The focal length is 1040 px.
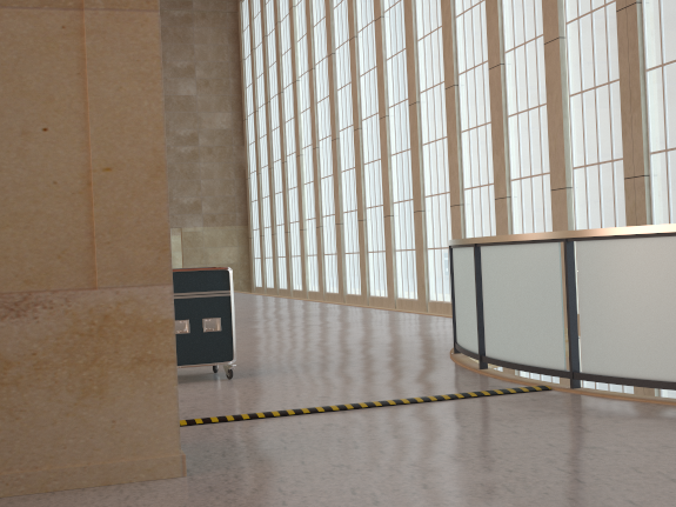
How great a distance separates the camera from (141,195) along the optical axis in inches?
312

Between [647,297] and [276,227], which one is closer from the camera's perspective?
[647,297]

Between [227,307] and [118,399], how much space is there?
6.43 m

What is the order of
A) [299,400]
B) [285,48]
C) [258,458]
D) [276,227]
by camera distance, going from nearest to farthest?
[258,458] < [299,400] < [285,48] < [276,227]

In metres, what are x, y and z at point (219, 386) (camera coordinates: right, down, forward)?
(-1.53, 1.72, 13.60)

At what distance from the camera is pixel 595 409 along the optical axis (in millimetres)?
9938

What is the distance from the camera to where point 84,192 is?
785 cm

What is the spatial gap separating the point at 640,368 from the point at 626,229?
1.43 meters

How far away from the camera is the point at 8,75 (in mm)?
7731

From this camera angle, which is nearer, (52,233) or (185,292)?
(52,233)

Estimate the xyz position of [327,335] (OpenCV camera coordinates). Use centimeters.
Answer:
(-21, 168, 2124)

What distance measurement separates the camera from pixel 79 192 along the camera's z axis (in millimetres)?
7846

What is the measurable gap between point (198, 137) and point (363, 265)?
82.2 feet

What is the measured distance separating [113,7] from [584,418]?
5.43 meters

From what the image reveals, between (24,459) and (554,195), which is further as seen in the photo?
(554,195)

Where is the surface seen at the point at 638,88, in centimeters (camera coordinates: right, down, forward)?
(609, -334, 2071)

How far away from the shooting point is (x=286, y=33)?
169 feet

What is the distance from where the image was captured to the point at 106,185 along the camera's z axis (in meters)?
7.87

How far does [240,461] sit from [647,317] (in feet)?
14.7

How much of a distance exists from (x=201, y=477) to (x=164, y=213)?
2002 mm

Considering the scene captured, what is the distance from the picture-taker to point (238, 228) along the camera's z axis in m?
62.7

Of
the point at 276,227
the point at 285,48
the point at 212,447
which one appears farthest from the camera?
the point at 276,227

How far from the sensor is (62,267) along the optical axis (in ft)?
25.6
